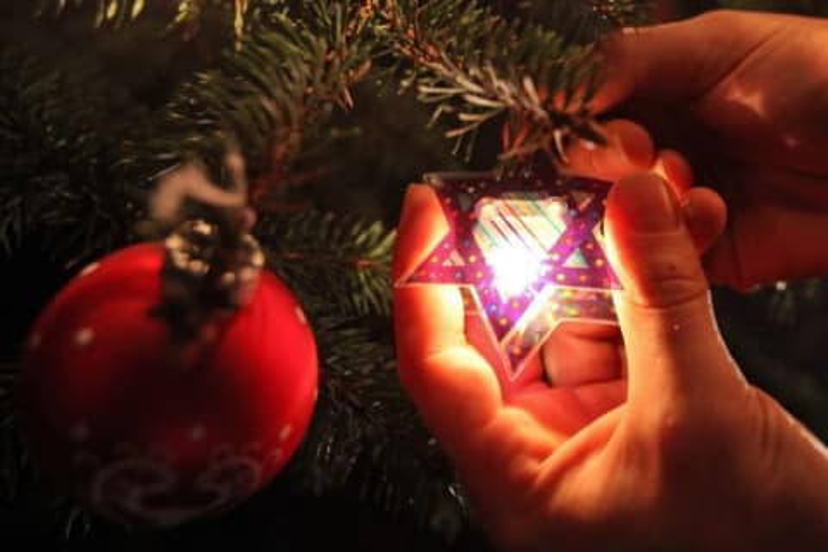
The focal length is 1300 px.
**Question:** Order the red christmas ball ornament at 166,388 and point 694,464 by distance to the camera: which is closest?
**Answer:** the red christmas ball ornament at 166,388

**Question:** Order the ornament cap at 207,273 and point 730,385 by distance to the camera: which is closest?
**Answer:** the ornament cap at 207,273

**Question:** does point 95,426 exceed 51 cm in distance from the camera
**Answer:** nope

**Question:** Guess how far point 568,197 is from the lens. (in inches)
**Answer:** 16 in

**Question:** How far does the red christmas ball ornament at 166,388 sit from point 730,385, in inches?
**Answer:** 7 in

